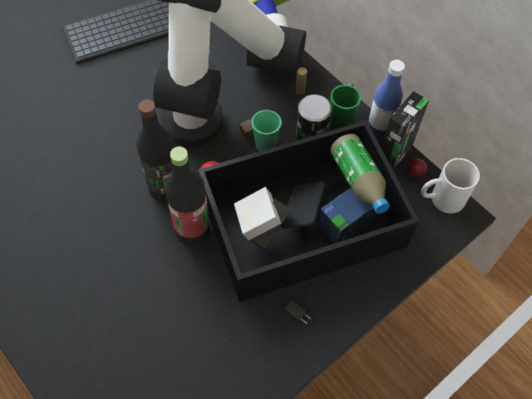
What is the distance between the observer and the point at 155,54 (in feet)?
5.565

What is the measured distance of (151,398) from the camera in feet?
4.201

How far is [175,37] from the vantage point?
4.470 ft

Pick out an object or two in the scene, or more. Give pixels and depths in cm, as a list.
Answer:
- block (247, 129): 155.2 cm

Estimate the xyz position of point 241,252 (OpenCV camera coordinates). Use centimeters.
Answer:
(-5.2, 11.2, 142.9)

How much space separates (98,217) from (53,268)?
0.144 m

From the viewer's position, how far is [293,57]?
5.124 feet

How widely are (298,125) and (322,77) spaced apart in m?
0.209

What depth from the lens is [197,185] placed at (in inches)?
50.00

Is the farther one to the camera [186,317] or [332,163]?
[332,163]

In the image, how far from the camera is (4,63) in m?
1.675

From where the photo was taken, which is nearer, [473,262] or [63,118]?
[63,118]

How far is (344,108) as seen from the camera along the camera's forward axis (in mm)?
1487

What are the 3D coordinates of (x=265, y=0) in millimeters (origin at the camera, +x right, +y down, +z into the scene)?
(-1, -482, 1630)

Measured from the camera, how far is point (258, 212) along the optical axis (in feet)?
4.394

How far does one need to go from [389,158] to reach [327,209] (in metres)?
0.217

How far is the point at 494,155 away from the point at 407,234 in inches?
22.89

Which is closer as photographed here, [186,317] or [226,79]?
[186,317]
